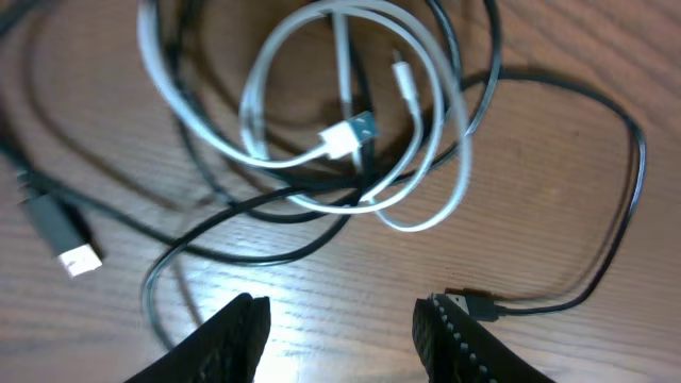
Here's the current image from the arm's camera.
TCP lateral offset to the black USB plug near (57, 221): 12.6 centimeters to the left
forward reach from the jaw tips to the black USB plug near (57, 221): 5.9 centimeters
